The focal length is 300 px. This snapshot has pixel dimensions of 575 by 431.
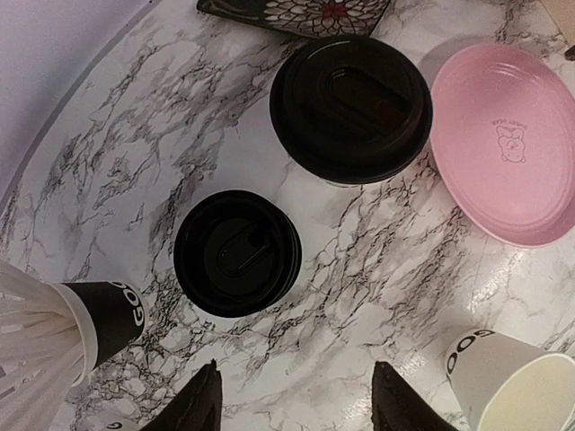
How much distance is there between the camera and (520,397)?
5.38 inches

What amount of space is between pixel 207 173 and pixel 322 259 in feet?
0.433

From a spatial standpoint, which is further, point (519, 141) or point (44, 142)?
point (44, 142)

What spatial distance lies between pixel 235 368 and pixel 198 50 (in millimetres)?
332

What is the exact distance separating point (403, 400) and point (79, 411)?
0.453 metres

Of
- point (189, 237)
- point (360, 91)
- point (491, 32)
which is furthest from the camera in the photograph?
point (491, 32)

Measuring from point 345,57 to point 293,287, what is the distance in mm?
189

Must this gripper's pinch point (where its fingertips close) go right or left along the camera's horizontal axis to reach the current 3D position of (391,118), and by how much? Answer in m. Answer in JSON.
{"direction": "right", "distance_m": 0.046}

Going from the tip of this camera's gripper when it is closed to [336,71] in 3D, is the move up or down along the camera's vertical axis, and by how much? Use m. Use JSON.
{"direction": "up", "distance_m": 0.130}

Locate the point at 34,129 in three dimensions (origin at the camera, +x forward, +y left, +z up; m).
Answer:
(0.318, 0.378, 0.135)

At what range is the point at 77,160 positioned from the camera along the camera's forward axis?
300 millimetres

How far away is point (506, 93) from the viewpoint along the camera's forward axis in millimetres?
235

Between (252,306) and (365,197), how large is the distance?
132 millimetres

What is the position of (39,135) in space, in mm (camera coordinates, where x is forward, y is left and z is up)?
(316, 361, 123)

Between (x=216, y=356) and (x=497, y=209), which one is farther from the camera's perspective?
(x=216, y=356)

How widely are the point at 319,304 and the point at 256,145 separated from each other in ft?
0.502

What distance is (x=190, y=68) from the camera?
28.4 centimetres

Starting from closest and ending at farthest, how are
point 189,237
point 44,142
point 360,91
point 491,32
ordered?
point 360,91
point 189,237
point 491,32
point 44,142

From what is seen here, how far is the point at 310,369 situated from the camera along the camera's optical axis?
0.840 feet

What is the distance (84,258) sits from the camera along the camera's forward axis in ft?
0.962

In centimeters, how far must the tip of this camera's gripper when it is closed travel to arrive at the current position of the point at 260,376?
19.6

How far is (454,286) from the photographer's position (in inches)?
9.54

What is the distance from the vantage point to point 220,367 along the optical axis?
0.267 metres

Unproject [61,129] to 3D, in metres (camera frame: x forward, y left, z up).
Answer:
(0.308, 0.306, 0.122)

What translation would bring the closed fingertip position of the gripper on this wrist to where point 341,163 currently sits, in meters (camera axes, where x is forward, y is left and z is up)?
(0.052, -0.023, 0.081)

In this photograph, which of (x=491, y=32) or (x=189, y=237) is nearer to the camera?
(x=189, y=237)

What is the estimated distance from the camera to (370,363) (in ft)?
0.818
